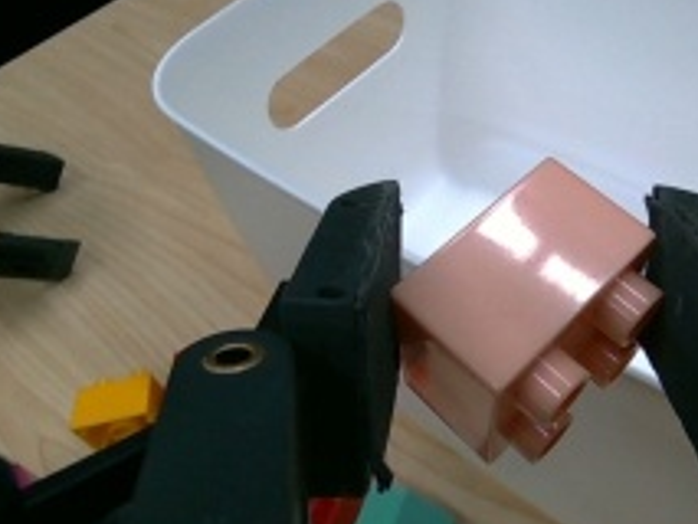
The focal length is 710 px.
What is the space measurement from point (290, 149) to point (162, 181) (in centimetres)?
16.5

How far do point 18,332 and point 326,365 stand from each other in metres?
0.360

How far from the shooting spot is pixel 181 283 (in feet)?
1.281

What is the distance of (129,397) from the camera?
0.312m

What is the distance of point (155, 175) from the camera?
1.495ft

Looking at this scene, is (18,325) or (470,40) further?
(18,325)

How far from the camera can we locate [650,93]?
0.303m

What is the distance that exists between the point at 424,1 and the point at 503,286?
263 millimetres

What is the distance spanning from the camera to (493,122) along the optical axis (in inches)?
14.88

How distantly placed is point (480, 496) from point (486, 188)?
0.538ft

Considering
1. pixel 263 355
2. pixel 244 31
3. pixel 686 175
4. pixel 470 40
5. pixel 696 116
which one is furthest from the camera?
pixel 470 40

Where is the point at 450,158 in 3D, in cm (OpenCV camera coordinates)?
(5.6, -5.6, 38.2)

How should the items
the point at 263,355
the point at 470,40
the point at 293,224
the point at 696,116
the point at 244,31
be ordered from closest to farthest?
the point at 263,355 → the point at 293,224 → the point at 244,31 → the point at 696,116 → the point at 470,40

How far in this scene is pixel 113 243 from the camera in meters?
0.424

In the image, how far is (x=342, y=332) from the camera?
0.076 meters

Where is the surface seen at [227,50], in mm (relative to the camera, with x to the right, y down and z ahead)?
(-43, -78, 268)

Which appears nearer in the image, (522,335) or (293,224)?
(522,335)

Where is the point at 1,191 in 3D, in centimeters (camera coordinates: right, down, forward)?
(-21.2, -4.5, 48.0)

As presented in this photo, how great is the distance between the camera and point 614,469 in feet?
0.590

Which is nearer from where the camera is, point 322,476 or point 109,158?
point 322,476

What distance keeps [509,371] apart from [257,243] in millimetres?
192

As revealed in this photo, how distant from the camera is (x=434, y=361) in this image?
0.096 meters

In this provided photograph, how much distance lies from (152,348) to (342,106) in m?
0.151
